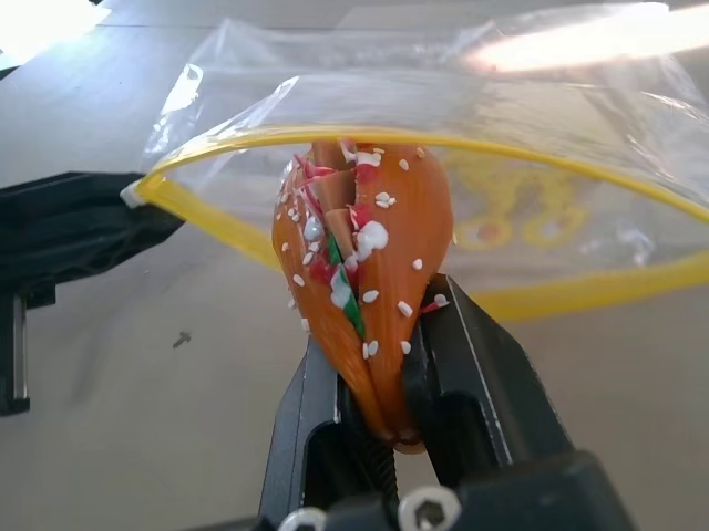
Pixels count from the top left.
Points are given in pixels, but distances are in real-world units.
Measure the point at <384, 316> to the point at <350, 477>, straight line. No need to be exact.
1in
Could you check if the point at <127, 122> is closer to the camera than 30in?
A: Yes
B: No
A
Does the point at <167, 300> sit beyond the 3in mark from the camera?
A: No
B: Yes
B
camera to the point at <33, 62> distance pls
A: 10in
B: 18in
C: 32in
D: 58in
B
